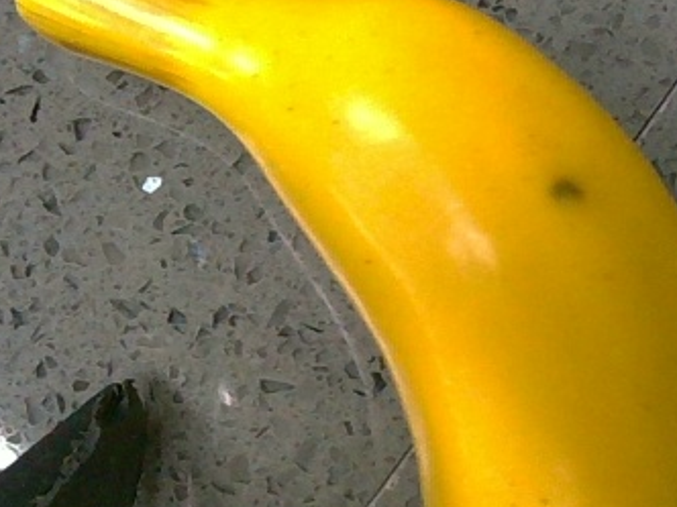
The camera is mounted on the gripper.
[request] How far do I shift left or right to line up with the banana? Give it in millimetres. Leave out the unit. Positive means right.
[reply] +6
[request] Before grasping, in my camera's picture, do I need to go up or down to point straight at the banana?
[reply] up
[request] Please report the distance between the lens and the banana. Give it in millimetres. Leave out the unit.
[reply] 77
